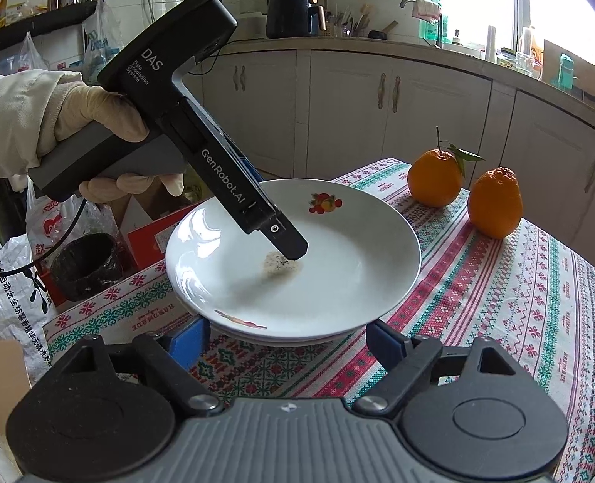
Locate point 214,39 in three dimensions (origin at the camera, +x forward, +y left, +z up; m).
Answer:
(0.127, 0.045, 0.114)

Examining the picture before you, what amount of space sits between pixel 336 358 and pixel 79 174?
0.230 m

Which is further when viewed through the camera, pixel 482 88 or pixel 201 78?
pixel 201 78

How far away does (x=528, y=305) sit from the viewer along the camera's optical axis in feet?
0.750

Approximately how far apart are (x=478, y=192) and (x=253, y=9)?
1.930 meters

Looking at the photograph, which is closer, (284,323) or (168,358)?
(168,358)

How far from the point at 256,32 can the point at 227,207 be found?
156.2 cm

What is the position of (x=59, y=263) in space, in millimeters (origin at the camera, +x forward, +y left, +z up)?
(693, 768, -61)

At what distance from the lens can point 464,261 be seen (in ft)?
0.928

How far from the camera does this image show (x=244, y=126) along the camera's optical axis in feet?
4.997

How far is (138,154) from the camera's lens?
16.8 centimetres

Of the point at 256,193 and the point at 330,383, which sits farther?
the point at 330,383

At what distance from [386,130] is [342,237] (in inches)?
37.46

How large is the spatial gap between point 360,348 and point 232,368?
0.092 m

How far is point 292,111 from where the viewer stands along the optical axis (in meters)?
1.273

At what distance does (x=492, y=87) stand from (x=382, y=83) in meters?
0.420

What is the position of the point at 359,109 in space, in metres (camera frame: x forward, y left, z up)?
(1.055, -0.251, 0.531)

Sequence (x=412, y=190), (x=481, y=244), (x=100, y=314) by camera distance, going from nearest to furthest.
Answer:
(x=100, y=314) < (x=481, y=244) < (x=412, y=190)

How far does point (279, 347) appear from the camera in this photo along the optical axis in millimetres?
195

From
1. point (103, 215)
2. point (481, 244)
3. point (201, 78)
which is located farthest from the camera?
point (201, 78)

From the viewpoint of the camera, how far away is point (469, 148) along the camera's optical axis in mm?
836

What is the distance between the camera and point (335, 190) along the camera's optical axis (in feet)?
0.829

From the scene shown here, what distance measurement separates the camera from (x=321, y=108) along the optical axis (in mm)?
1161
